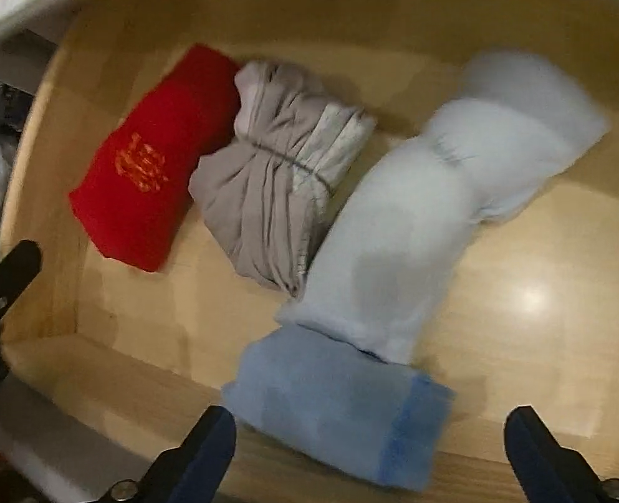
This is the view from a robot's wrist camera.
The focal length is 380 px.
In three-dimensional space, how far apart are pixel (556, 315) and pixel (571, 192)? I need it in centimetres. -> 6.3 centimetres
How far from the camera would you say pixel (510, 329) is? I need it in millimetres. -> 161 millimetres
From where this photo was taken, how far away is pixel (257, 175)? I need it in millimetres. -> 153 millimetres
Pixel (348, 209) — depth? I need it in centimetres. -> 14.2 centimetres
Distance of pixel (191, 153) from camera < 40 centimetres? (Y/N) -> Y
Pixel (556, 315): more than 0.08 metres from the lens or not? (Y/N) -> Y
